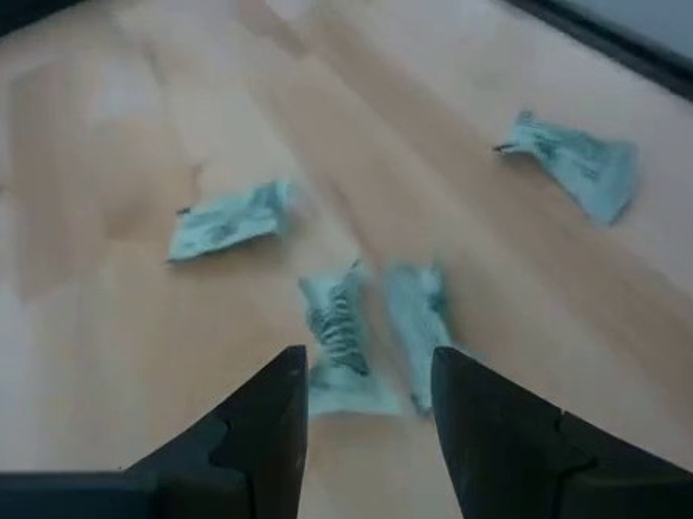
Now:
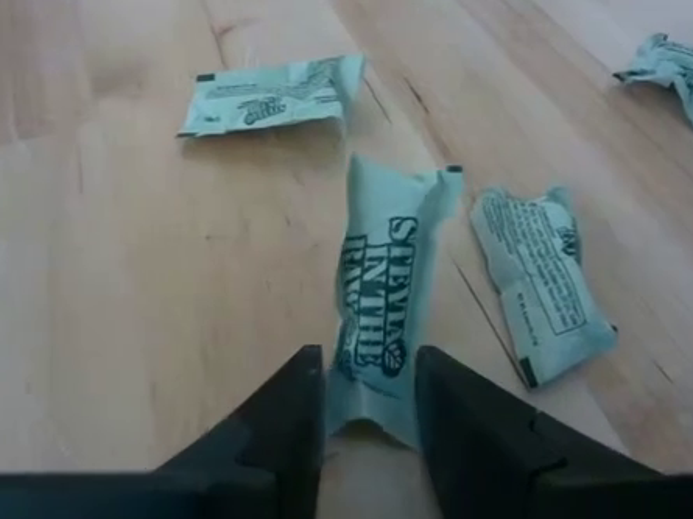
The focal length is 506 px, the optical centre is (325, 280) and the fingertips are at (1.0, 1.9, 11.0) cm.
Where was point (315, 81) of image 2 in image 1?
[257, 203]
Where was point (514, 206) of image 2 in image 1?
[404, 279]
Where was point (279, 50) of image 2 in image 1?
[236, 177]
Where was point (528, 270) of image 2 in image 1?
[410, 327]
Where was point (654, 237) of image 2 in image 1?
[520, 274]
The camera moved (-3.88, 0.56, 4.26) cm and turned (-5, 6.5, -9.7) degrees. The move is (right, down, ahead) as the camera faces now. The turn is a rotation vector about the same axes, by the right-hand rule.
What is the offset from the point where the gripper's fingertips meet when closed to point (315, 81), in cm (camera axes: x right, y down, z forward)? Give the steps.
Match in image 1: (257, 203)
Lens distortion: small
Corrected for the turn = (257, 203) rotated by (5, -6.5, 9.7) degrees = (214, 139)
Shift in x = 214 - 315 = -101 px
Pixels from centre = 214 - 325 = -111 px
Depth = (focal length · move right - pixels from centre · move ahead) / shift = (506 · (-3.88) - (-111) · 4.26) / (-101) = (-1963.28 - (-472.86)) / (-101) = -1490.42 / (-101) = 14.8 cm
Right of the camera = (x - centre x) · depth / focal length = (315 - 325) · 14.8 / 506 = -0.3 cm
Down from the camera = (y - centre y) · depth / focal length = (81 - 280) · 14.8 / 506 = -5.8 cm
Offset = (right, down, depth) - fingertips = (-0.3, -5.8, 14.8) - (1.0, 1.9, 11.0) = (-1.3, -7.7, 3.8) cm
Between the fingers? no
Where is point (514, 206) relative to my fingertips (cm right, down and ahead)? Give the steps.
Match in image 1: (404, 279)
Lens distortion: small
Corrected for the turn = (404, 279) rotated by (5, -6.5, 9.7) degrees = (349, 244)
Shift in x = 349 - 514 = -165 px
Pixels from centre = 349 - 325 = 24 px
Depth = (focal length · move right - pixels from centre · move ahead) / shift = (506 · (-3.88) - 24 · 4.26) / (-165) = (-1963.28 - 102.24) / (-165) = -2065.52 / (-165) = 12.5 cm
Right of the camera = (x - centre x) · depth / focal length = (514 - 325) · 12.5 / 506 = 4.7 cm
Down from the camera = (y - centre y) · depth / focal length = (206 - 280) · 12.5 / 506 = -1.8 cm
Offset = (right, down, depth) - fingertips = (4.7, -1.8, 12.5) - (1.0, 1.9, 11.0) = (3.7, -3.7, 1.5) cm
Between the fingers? no
